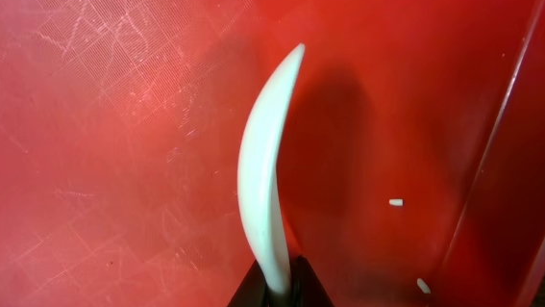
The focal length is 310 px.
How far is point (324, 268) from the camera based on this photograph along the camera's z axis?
95 millimetres

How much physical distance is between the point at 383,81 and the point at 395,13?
0.67 inches

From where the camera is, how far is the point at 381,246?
3.61 inches

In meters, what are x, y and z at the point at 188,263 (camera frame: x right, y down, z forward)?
(-0.027, 0.035, 0.100)

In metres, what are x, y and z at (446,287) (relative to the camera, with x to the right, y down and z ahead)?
(0.052, 0.040, 0.091)

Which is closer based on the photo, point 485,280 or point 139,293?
point 485,280

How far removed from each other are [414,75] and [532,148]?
0.112ft

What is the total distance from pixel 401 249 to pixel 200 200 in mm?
62

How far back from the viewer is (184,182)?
95 millimetres

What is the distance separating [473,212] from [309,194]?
1.83 inches

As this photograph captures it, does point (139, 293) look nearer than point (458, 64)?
No

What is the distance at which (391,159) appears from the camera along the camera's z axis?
3.42 inches

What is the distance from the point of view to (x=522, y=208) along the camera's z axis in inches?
3.04

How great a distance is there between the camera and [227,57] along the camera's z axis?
8.6cm

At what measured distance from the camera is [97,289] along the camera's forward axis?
105 millimetres

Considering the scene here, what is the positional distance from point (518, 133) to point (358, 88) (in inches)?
1.68

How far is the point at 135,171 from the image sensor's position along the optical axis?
0.096 m

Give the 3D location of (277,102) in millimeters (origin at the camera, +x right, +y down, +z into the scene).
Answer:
(1, -13, 79)

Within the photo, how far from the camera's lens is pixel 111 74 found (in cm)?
9.1
